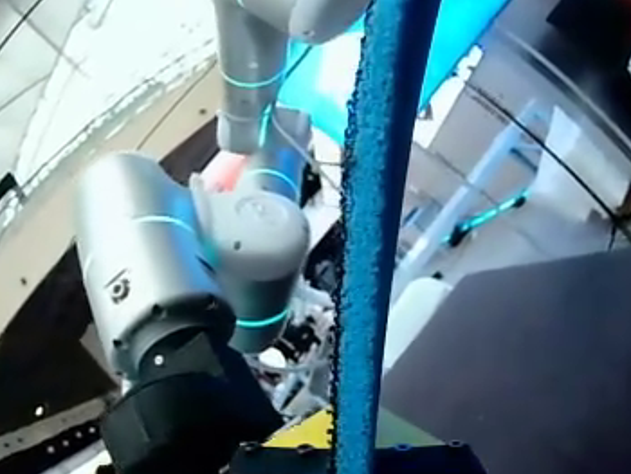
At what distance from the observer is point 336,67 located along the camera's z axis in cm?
151.0

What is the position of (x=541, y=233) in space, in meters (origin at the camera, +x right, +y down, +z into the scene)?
(1.644, -0.047, 2.443)

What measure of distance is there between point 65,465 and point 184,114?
6586mm

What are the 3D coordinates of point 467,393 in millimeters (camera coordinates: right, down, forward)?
(199, 208, 446)

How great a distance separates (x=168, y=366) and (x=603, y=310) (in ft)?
1.25

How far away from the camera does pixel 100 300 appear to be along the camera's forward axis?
21.4 centimetres

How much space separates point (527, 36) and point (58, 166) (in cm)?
616.6

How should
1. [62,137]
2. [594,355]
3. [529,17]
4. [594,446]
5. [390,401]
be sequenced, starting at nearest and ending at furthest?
[594,446] < [594,355] < [390,401] < [529,17] < [62,137]

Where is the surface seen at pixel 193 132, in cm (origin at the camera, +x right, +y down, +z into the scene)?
(-204.1, -174.1, 597.5)

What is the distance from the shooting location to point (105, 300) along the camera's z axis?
0.691 ft

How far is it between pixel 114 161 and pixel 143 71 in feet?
18.52

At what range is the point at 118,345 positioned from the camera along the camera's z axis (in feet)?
0.65

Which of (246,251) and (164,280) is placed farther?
(246,251)

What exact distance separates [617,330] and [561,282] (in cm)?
17.3

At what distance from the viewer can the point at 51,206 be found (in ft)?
16.46

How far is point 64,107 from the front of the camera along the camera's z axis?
433.3 centimetres

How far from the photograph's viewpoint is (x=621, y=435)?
174mm

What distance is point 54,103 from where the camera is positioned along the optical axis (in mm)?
4185

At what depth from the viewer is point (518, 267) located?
60.6 centimetres

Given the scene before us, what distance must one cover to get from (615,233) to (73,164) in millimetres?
6419

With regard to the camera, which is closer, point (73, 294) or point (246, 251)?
point (246, 251)

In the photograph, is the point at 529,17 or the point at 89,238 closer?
the point at 89,238

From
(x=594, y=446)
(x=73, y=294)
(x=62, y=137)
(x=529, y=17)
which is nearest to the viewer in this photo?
(x=594, y=446)
